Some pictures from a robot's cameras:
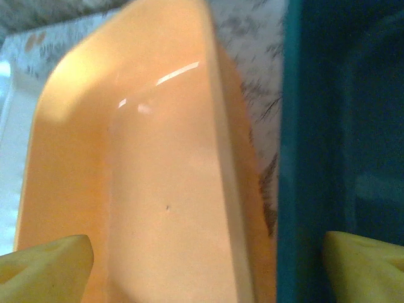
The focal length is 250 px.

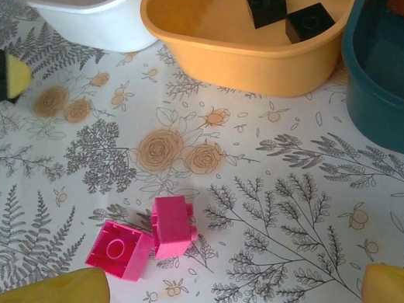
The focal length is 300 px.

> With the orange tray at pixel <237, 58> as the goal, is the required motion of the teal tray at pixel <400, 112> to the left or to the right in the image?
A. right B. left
B
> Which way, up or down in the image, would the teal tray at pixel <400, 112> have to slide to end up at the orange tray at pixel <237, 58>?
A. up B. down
A
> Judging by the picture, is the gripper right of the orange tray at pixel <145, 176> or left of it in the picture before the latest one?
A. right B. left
A
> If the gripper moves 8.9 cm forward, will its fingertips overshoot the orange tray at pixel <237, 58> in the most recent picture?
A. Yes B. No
B
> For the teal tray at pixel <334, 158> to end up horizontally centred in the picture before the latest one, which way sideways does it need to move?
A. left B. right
A
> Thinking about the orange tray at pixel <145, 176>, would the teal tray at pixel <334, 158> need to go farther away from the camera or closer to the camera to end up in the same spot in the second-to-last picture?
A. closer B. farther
B
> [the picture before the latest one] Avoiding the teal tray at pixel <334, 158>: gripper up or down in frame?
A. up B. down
B
